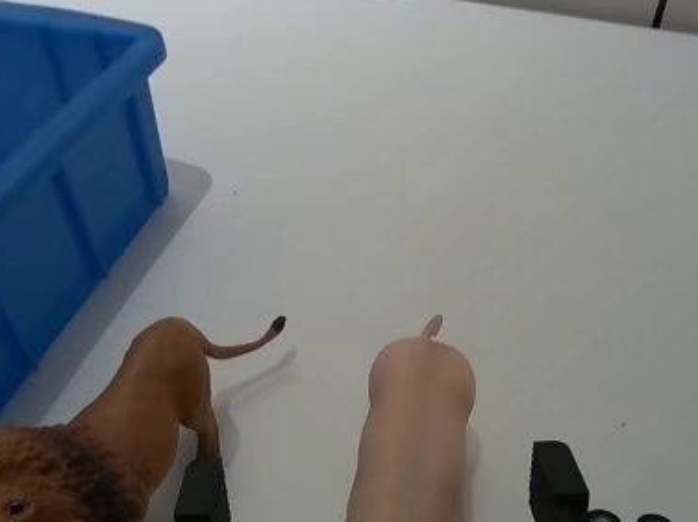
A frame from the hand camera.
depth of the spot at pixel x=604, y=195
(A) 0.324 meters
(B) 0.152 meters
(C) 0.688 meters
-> A
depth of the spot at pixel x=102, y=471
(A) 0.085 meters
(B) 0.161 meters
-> B
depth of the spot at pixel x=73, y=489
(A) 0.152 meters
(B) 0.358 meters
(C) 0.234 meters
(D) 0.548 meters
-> A
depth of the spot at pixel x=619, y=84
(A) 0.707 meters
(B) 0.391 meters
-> B
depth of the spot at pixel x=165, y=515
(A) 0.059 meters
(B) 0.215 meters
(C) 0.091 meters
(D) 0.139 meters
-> B
